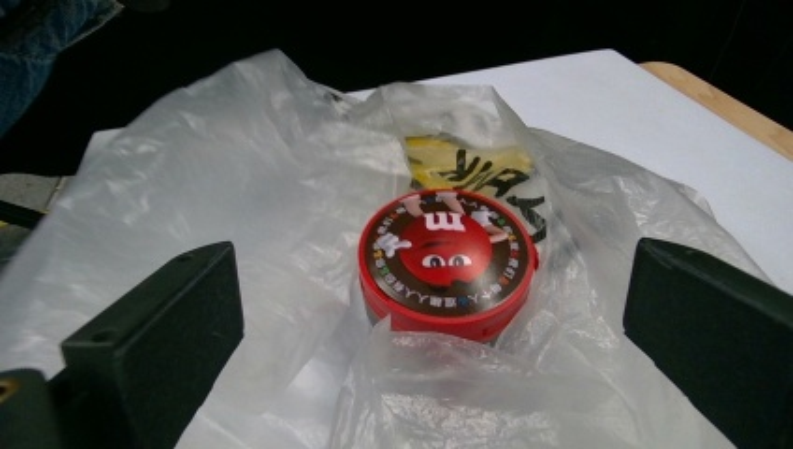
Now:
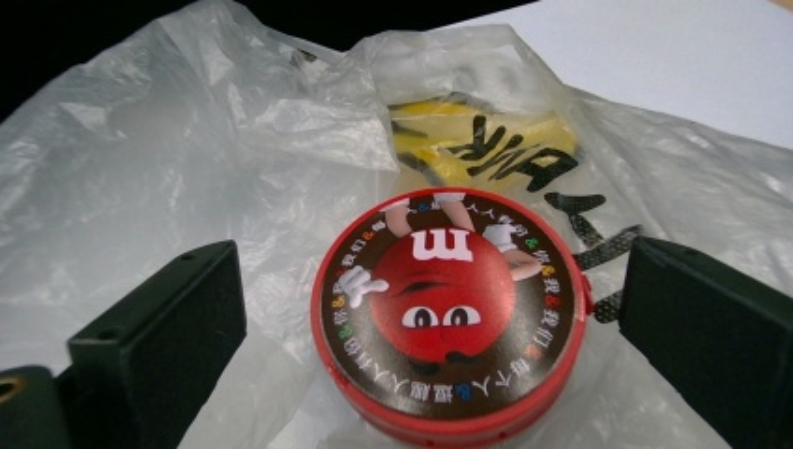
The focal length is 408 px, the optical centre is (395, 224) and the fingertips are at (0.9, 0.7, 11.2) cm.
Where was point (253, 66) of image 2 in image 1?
[301, 100]
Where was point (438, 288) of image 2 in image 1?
[444, 245]
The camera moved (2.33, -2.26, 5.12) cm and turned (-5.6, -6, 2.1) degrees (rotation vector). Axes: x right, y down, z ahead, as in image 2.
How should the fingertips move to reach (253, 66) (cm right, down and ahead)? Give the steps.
Match in image 1: (301, 100)
Lens distortion: small
Without the rotation = (301, 100) rotated by (5.6, 6, -2.1) degrees = (337, 61)
Disparity in x = 337 - 253 = 84 px
Pixels from centre = 337 - 395 = -58 px
Depth = (focal length · move right - pixels from centre · move ahead) / disparity = (408 · 2.33 - (-58) · 5.12) / 84 = (950.64 - (-296.96)) / 84 = 1247.6 / 84 = 14.9 cm
Right of the camera = (x - centre x) · depth / focal length = (253 - 395) · 14.9 / 408 = -5.2 cm
Down from the camera = (y - centre y) · depth / focal length = (66 - 224) · 14.9 / 408 = -5.8 cm
Offset = (right, down, depth) - fingertips = (-5.2, -5.8, 14.9) - (0.9, 0.7, 11.2) = (-6.1, -6.5, 3.7) cm
Between the fingers? no
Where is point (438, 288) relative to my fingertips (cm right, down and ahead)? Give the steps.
Match in image 1: (444, 245)
Lens distortion: small
Without the rotation = (444, 245) rotated by (5.6, 6, -2.1) degrees = (488, 202)
Disparity in y = 202 - 288 = -86 px
Pixels from centre = 202 - 224 = -22 px
Depth = (focal length · move down - pixels from centre · move ahead) / disparity = (408 · (-2.26) - (-22) · 5.12) / (-86) = (-922.08 - (-112.64)) / (-86) = -809.44 / (-86) = 9.4 cm
Right of the camera = (x - centre x) · depth / focal length = (438 - 395) · 9.4 / 408 = 1.0 cm
Down from the camera = (y - centre y) · depth / focal length = (288 - 224) · 9.4 / 408 = 1.5 cm
Offset = (right, down, depth) - fingertips = (1.0, 1.5, 9.4) - (0.9, 0.7, 11.2) = (0.1, 0.8, -1.8) cm
Between the fingers? yes
